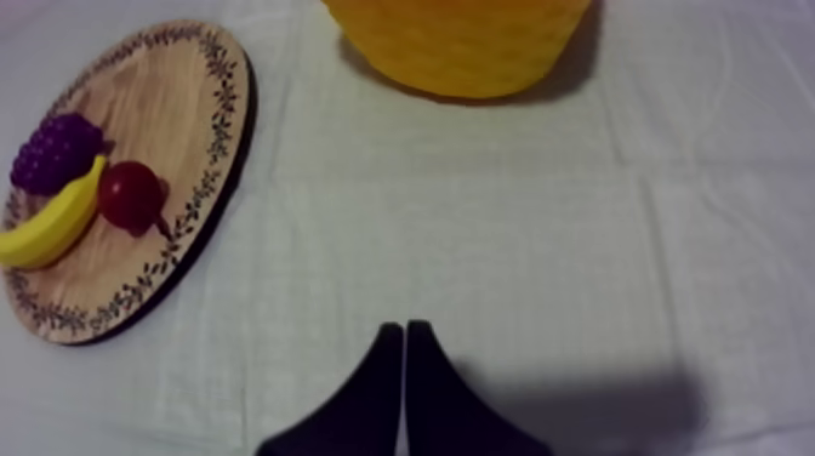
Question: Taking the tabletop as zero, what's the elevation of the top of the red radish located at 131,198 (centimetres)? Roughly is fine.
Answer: Its top is 4 centimetres up.

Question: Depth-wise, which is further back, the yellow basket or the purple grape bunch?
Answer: The purple grape bunch is further.

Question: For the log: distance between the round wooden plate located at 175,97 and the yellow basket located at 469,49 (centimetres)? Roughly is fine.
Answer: My estimate is 25 centimetres.

